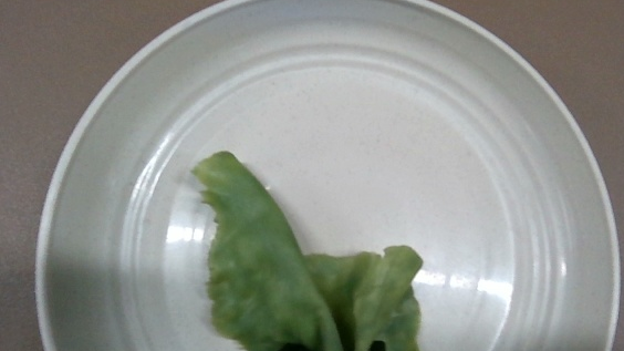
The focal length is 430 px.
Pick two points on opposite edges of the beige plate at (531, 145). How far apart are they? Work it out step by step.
Physical span ~ 21.0 cm
Opposite edges: (48, 190), (616, 229)
Span in the image = sqrt((616 - 48)**2 + (229 - 190)**2) = 569 px
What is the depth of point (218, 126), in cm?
16.2
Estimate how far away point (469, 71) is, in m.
0.177
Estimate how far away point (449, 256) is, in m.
0.170
